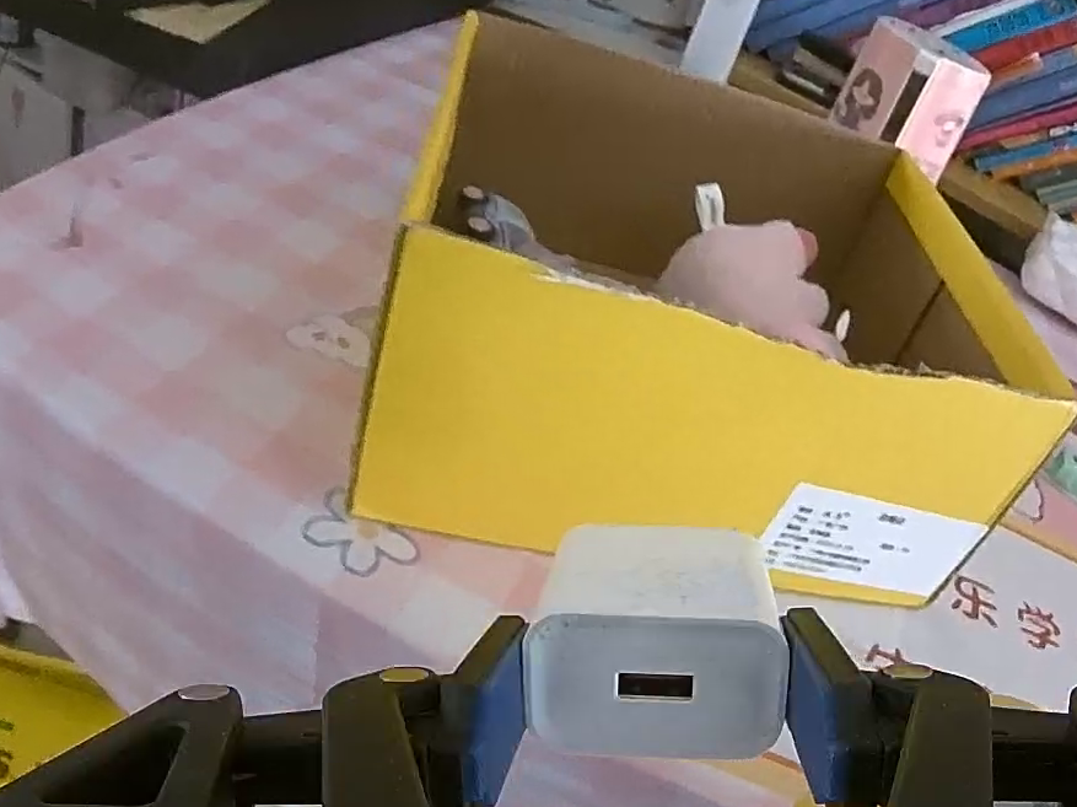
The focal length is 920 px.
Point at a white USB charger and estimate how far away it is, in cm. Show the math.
Position in the image: (655, 646)
Endpoints: (525, 638), (786, 646)
Size in the image = sqrt((786 - 525)**2 + (646 - 638)**2) = 261 px
Physical size ~ 3.7 cm
Distance from the camera = focal length * physical size / size in the image = 920 * 3.7 / 261 = 13.0 cm
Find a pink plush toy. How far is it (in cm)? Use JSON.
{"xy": [753, 278], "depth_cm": 39.1}
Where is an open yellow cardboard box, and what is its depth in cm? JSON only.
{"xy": [661, 413], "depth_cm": 28.2}
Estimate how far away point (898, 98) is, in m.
0.514
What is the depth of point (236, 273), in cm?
37.4
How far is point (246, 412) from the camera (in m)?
0.317
